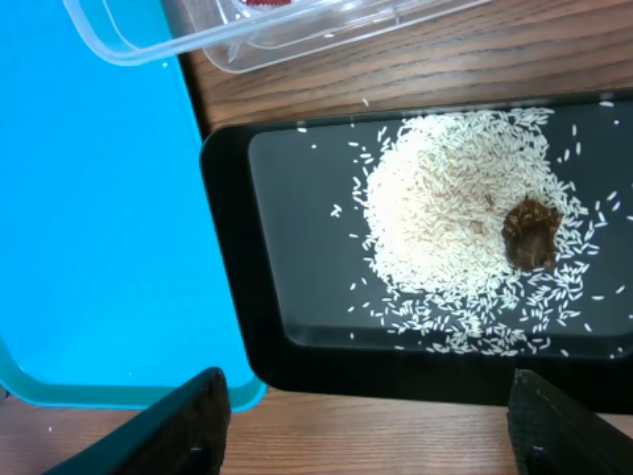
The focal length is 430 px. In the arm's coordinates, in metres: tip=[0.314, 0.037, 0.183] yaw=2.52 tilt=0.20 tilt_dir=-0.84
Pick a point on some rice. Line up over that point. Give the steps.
Rice: pixel (450, 238)
Going straight down, the gripper lands at: (428, 182)
Offset right in the picture ≈ 0.015 m
Offset up in the picture ≈ -0.035 m
Picture right, in the arm's axes = (cos(yaw), sin(yaw)) = (cos(2.52), sin(2.52)) = (-0.813, 0.582)
Picture up, in the arm's axes = (-sin(yaw), cos(yaw)) = (-0.582, -0.813)
Move = offset right · picture right + offset up · picture up = 0.015 · (-0.813, 0.582) + (-0.035) · (-0.582, -0.813) = (0.008, 0.037) m
Goal = tip + move = (0.314, 0.037) + (0.008, 0.037) = (0.322, 0.074) m
Distance to move = √(0.008² + 0.037²) = 0.038 m
Lined up before the move (within 0.02 m)? 0.038 ≥ 0.02, so no
